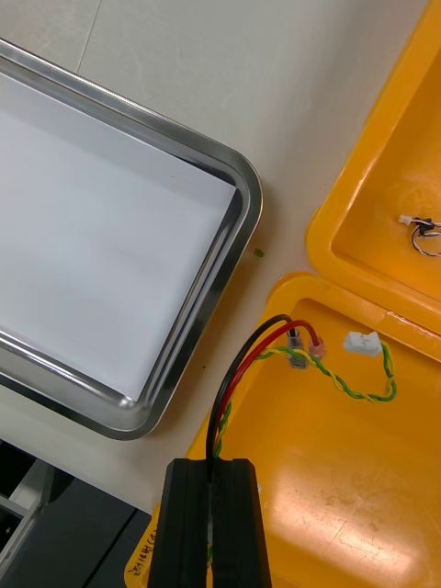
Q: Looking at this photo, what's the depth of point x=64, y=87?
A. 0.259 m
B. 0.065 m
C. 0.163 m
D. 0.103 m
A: A
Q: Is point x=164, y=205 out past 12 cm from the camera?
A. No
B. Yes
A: B
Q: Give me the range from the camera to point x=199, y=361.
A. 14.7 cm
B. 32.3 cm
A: B
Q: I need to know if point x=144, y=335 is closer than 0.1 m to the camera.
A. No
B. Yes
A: A
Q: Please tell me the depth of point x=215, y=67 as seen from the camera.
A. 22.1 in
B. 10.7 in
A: B
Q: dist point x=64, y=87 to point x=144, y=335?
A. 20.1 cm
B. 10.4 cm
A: A
